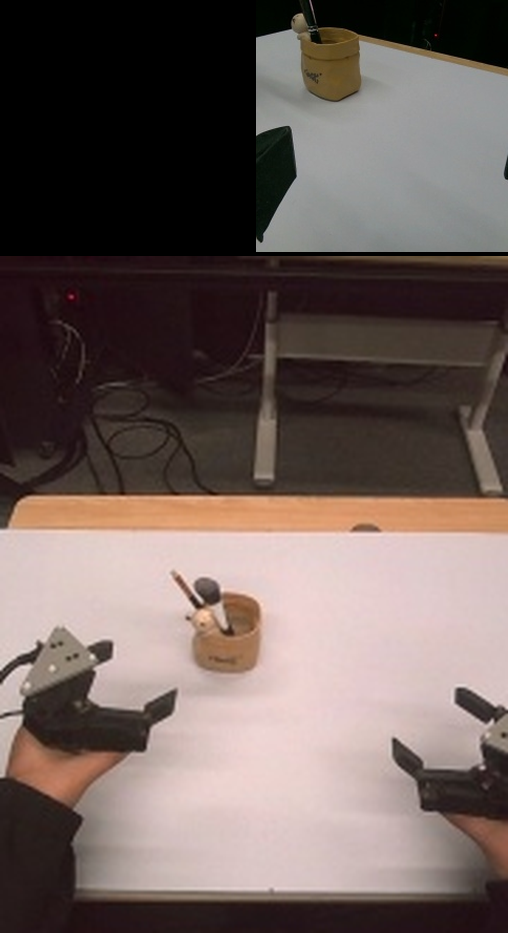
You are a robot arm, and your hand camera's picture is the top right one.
the holder at (330, 63) width (real) (centimetres) = 8
the holder at (330, 63) distance to camera (centimetres) = 28
